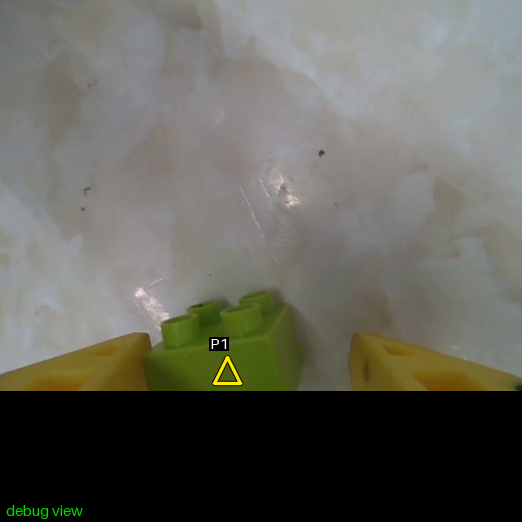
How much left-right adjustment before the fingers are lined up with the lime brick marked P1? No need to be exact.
Left: 6 millimetres
